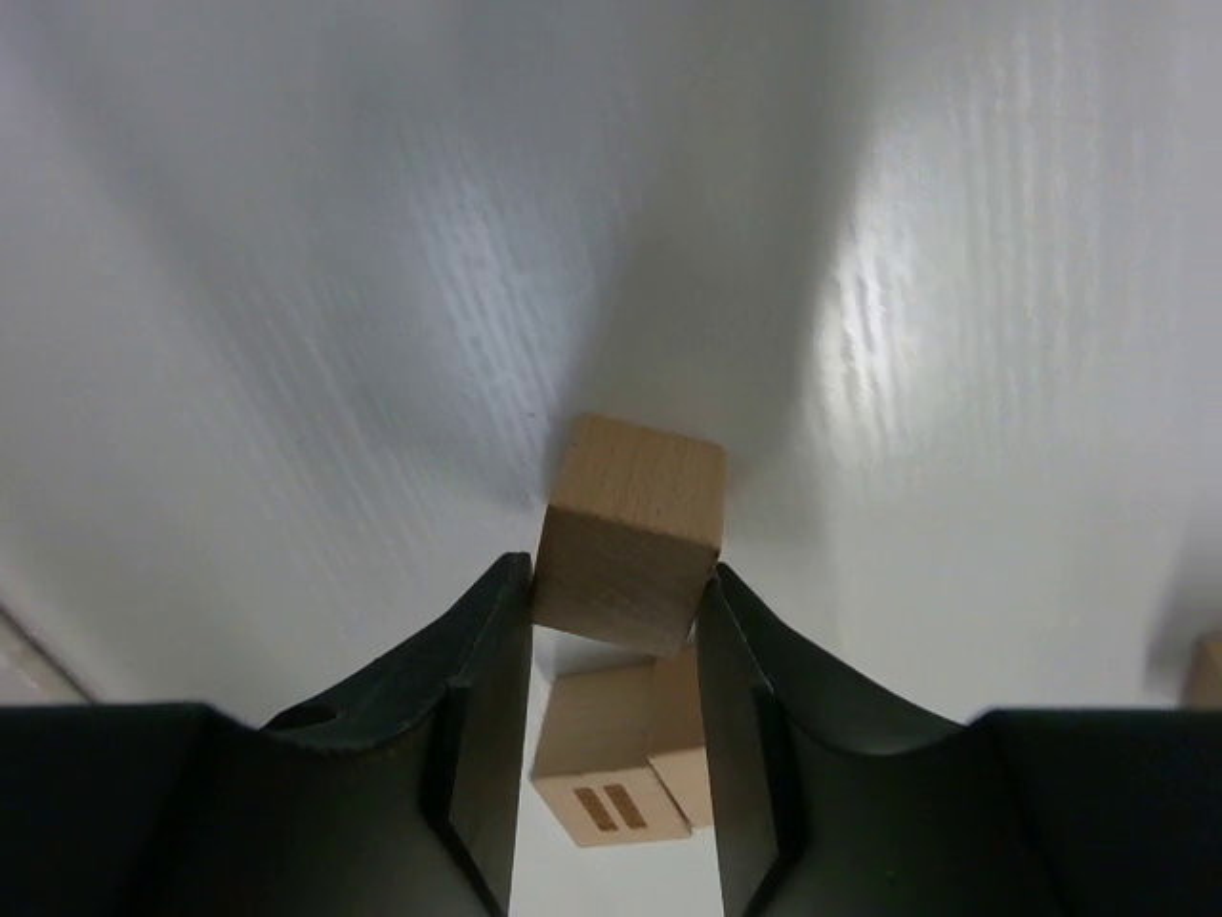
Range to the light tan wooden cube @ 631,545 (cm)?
12.9 centimeters.
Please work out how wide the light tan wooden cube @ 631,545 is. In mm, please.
30 millimeters.
